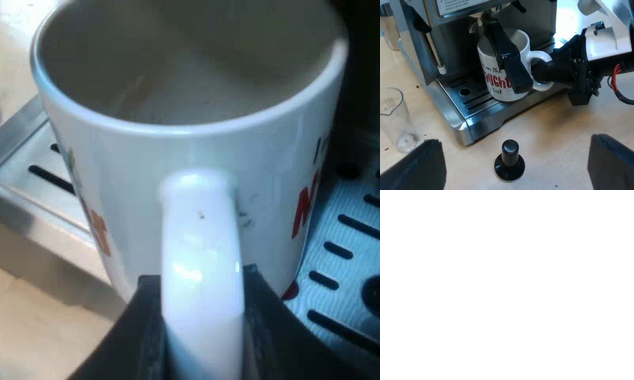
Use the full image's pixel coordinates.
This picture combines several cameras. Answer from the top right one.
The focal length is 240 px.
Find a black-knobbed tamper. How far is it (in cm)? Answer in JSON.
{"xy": [509, 160], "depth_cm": 35.4}
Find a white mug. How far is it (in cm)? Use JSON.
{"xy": [495, 79], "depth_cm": 37.2}
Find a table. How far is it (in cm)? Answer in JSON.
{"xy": [558, 126], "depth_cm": 45.2}
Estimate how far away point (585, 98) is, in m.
0.285
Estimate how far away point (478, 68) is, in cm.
47.2
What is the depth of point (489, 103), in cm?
41.4
